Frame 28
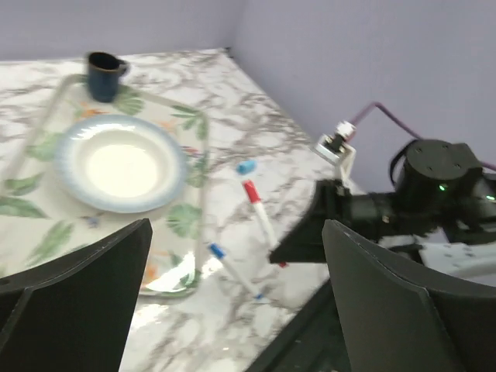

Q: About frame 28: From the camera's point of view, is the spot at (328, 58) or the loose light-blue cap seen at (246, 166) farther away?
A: spot at (328, 58)
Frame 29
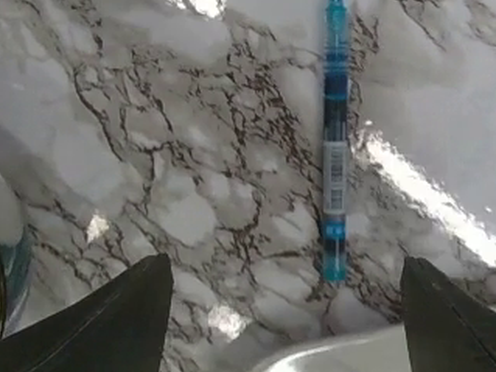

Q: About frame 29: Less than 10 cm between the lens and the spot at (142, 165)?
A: Nope.
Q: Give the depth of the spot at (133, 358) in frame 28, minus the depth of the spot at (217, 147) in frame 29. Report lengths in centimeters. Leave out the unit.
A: 14.2
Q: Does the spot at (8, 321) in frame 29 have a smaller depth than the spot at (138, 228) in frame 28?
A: Nope.
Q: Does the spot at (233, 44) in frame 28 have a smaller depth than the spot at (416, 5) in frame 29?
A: Nope.
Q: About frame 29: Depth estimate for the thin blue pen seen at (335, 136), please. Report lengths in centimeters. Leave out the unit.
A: 23.8
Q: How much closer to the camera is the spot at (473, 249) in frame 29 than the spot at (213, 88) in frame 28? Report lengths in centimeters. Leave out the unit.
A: 55.7
